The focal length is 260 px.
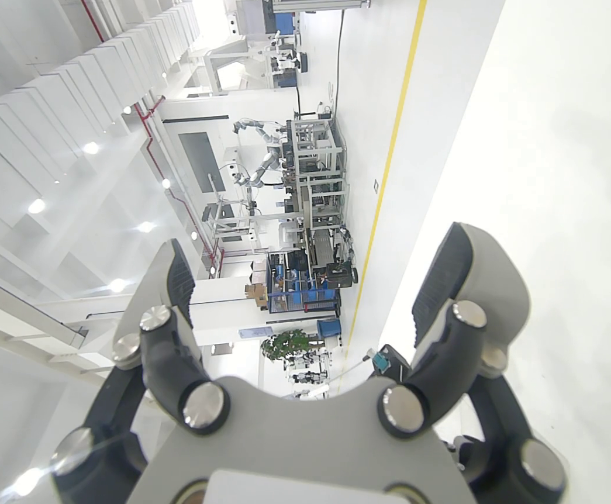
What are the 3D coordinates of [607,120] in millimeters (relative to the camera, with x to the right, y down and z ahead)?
(214, -94, 174)

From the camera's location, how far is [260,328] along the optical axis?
6.077 meters

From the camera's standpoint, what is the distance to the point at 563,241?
0.222 m

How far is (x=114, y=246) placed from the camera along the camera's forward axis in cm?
557.2

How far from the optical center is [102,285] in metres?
5.664

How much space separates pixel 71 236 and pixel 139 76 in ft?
10.394

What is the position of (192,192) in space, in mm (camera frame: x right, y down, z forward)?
(-3167, -1716, 7135)

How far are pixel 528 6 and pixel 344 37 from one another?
157.41 inches

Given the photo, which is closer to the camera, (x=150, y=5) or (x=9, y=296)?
(x=9, y=296)

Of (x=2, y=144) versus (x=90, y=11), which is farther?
(x=90, y=11)

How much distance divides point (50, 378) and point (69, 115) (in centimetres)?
485.1

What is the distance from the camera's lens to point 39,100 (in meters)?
3.325

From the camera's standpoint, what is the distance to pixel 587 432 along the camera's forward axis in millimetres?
230

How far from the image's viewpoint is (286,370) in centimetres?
740.5

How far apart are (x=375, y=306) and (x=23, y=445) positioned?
20.345ft

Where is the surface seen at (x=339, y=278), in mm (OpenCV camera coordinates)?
(562, 401, 4333)

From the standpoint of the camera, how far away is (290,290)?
5.815 m

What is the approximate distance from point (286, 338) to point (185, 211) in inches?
171.34

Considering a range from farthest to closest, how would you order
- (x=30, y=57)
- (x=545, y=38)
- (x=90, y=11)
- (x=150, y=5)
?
(x=150, y=5), (x=90, y=11), (x=30, y=57), (x=545, y=38)

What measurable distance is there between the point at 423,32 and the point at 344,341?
5.379 metres

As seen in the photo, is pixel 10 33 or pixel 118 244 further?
pixel 118 244

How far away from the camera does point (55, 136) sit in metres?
3.668

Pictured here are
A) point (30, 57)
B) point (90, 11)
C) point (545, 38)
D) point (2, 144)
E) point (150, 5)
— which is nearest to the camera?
point (545, 38)
